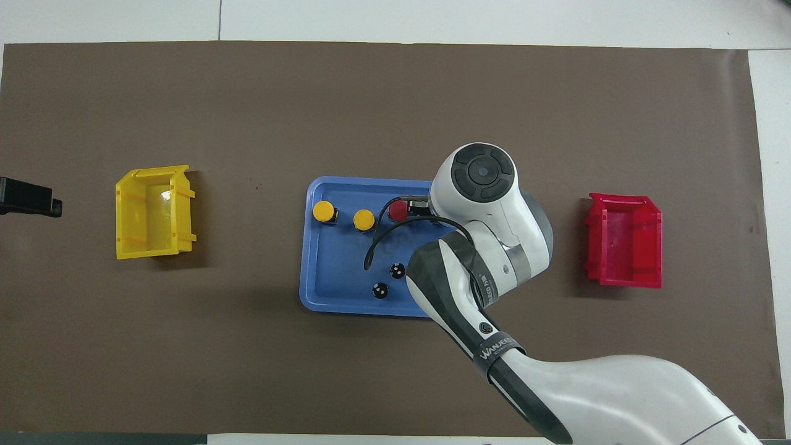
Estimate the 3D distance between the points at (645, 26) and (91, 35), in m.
1.195
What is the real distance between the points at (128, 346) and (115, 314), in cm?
7.0
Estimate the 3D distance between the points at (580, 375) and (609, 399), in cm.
2.9
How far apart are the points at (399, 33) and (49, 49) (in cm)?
75.5
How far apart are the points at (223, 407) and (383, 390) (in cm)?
30.8
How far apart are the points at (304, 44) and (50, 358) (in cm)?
80.1
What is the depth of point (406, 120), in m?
0.886
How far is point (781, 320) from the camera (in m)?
0.838
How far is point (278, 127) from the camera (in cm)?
88.3
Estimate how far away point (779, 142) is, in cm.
87.9
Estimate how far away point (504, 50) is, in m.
0.891
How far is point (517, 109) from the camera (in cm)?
88.4
